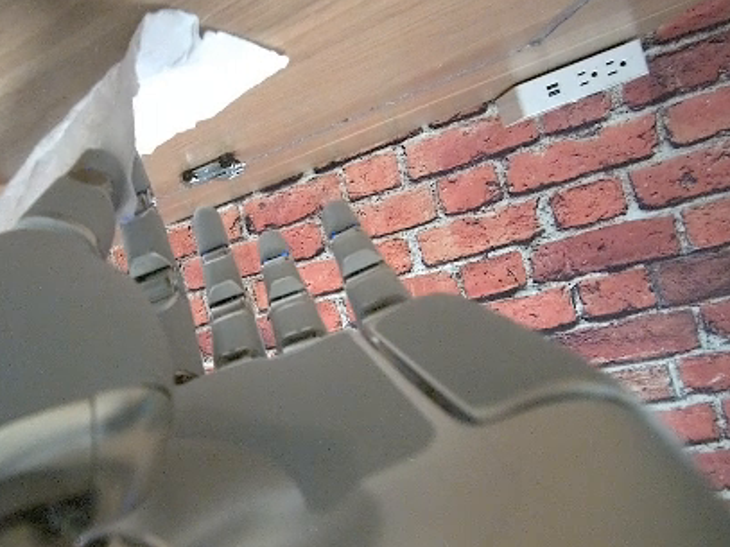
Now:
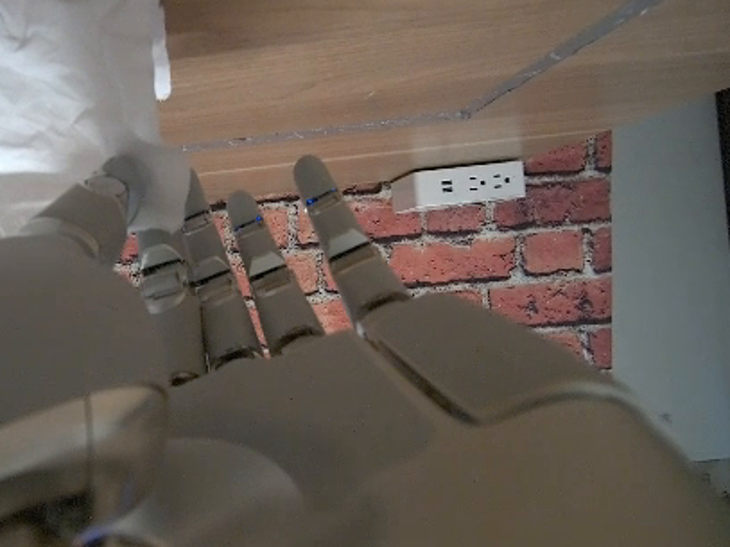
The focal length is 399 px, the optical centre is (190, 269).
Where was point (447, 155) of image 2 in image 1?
[548, 63]
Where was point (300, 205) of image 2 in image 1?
[408, 145]
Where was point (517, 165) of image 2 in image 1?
[633, 45]
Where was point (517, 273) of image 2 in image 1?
[663, 148]
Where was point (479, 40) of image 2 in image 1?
[510, 15]
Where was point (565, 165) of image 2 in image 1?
[711, 18]
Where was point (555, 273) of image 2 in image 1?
[714, 136]
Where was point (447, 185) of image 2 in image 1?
[553, 88]
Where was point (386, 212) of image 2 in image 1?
[496, 128]
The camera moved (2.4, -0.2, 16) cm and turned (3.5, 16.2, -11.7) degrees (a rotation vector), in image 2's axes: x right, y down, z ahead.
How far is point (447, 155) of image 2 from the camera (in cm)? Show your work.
Same point in image 1: (548, 63)
Lens distortion: small, but non-square pixels can throw off triangulation
Estimated depth ~ 45.4 cm
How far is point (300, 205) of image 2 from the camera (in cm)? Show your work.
Same point in image 1: (408, 145)
Lens distortion: small, but non-square pixels can throw off triangulation
Estimated depth ~ 61.0 cm
